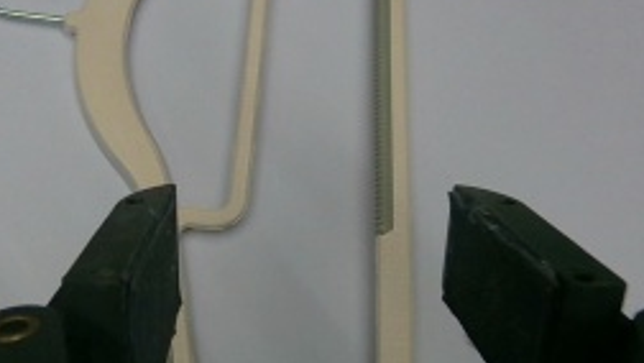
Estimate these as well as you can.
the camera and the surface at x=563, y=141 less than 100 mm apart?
No
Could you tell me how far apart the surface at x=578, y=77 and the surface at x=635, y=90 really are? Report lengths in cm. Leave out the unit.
2.6
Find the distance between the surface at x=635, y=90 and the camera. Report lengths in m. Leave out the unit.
0.255
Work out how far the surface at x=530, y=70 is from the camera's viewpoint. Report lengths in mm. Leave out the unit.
249
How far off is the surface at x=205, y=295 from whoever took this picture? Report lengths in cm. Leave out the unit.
18.2
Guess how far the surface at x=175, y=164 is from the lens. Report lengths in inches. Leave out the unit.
7.8
